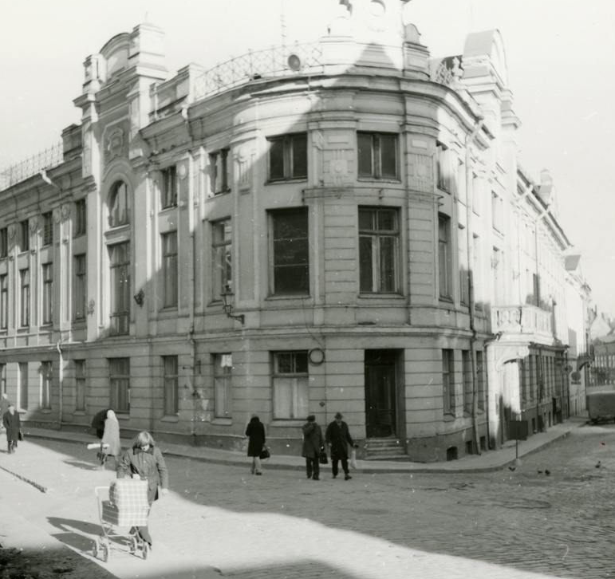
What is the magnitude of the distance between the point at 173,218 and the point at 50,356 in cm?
1160

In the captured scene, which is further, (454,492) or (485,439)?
(485,439)

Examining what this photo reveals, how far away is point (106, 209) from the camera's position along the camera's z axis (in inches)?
1300

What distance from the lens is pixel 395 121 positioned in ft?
80.2

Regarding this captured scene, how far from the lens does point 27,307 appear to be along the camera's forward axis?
39.0 metres

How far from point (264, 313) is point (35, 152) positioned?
1971 cm

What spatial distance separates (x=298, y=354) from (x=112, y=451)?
6363 millimetres

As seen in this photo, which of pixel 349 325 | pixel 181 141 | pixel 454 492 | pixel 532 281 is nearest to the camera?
pixel 454 492

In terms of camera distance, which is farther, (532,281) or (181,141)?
(532,281)

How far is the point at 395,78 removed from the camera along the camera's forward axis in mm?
24113

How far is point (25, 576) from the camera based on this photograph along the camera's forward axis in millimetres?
9952

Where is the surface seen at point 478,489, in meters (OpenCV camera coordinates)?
(4.06, 4.73, 18.91)

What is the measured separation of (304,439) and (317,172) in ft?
27.1

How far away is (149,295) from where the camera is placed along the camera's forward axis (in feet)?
98.4

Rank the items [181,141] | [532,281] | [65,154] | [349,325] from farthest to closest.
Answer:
[532,281]
[65,154]
[181,141]
[349,325]

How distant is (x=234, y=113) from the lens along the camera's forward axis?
84.9 ft

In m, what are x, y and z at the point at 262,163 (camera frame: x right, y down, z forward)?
(-1.41, -3.93, 25.00)

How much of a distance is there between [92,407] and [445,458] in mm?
15629

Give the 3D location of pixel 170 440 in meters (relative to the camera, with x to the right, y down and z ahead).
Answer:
(-4.84, 5.33, 28.29)

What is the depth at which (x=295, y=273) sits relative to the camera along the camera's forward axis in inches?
967

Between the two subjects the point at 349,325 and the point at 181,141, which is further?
the point at 181,141

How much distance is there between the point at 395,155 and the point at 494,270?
11430 mm

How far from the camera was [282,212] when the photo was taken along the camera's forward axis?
81.6 ft
